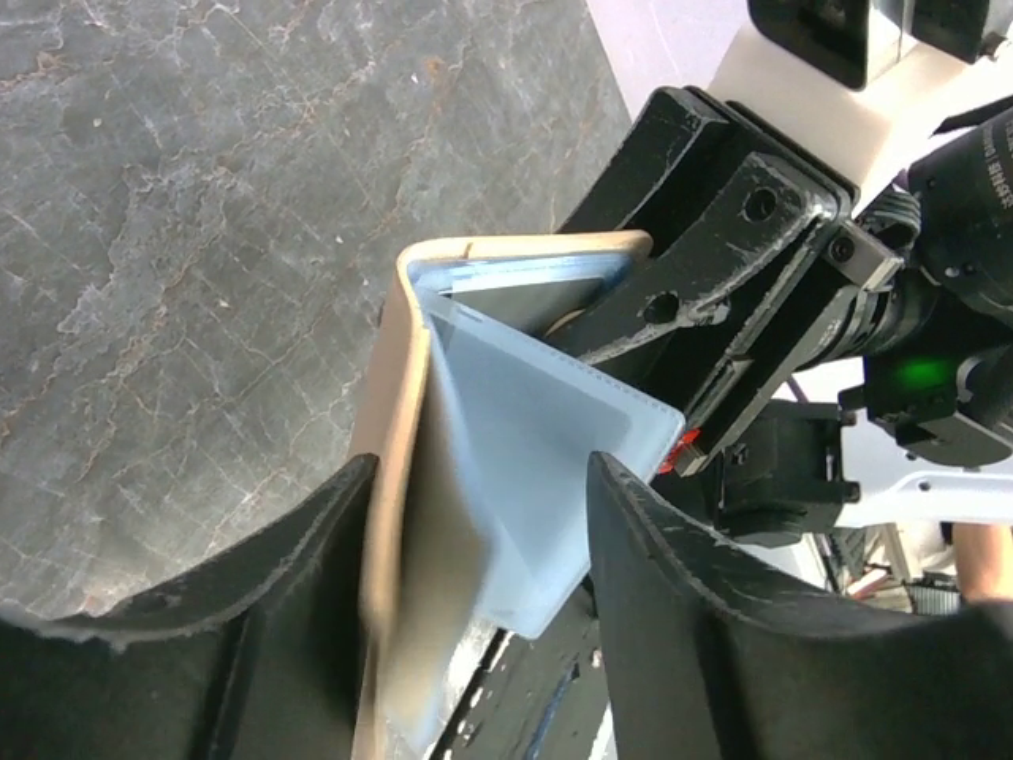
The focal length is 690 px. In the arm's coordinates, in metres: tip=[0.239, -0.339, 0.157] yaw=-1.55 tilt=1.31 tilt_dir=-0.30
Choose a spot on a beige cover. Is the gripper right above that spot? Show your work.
Beige cover: pixel (413, 608)
Where the gripper would land: (164, 511)
Offset right in the image ~ -0.020 m (measured parallel to the ground, though from here the point appears right of the landing spot)
Offset up in the image ~ -0.029 m
Image right, in the arm's axes = (cos(yaw), sin(yaw)) = (cos(-1.55), sin(-1.55)) = (0.021, -1.000)
Image up, in the arm's axes = (-sin(yaw), cos(yaw)) = (1.000, 0.021)
Move = offset right * image right + offset up * image up = -0.020 * (0.021, -1.000) + (-0.029) * (1.000, 0.021) = (-0.029, 0.019) m
New position = tip + move = (0.239, -0.339) + (-0.029, 0.019) = (0.210, -0.320) m
Length of the move = sqrt((-0.029)**2 + 0.019**2) = 0.035 m
Lined up (within 0.02 m)? 0.035 >= 0.02, so no
